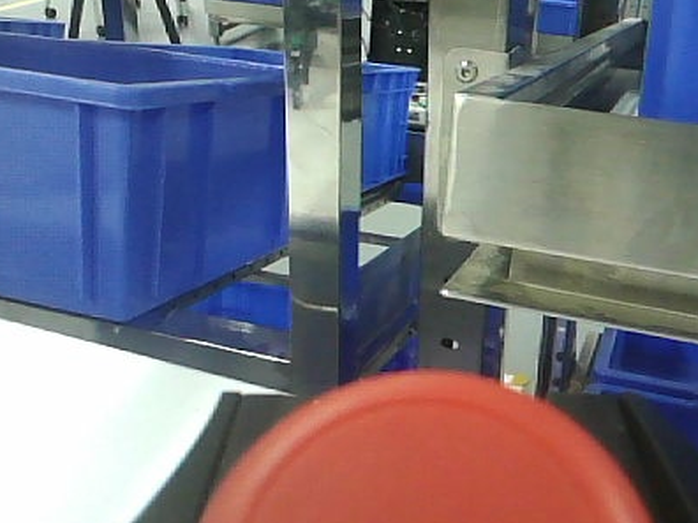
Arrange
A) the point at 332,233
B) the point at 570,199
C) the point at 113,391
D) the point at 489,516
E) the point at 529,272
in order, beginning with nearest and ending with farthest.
the point at 489,516 < the point at 570,199 < the point at 529,272 < the point at 113,391 < the point at 332,233

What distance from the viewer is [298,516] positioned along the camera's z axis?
0.259 feet

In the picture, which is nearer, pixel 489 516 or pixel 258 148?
pixel 489 516

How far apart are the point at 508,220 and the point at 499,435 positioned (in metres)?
0.327

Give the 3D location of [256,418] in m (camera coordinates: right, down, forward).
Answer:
(-0.011, 0.019, 0.107)

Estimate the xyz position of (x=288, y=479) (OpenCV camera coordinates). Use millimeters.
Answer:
(-5, 20, 82)

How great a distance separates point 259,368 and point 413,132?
26.81 inches

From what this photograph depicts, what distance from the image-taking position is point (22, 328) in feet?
1.804

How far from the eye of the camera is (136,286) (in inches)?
25.27

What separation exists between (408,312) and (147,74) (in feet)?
1.349

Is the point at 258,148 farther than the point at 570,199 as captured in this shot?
Yes

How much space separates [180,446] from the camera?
0.468 meters

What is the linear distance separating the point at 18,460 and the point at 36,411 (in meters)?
0.039

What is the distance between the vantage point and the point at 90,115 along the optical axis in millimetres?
601

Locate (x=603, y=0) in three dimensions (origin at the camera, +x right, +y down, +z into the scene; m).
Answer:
(0.311, -0.320, 1.036)

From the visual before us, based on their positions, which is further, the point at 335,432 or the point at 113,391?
the point at 113,391

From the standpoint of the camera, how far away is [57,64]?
38.64 inches

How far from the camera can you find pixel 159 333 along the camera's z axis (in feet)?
2.096

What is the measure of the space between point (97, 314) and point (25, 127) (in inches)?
5.45

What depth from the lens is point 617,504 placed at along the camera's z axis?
0.077 m

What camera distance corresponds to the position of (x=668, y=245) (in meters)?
0.376

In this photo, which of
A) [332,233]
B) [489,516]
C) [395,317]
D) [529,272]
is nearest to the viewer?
[489,516]

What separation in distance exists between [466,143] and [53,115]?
33.2 centimetres
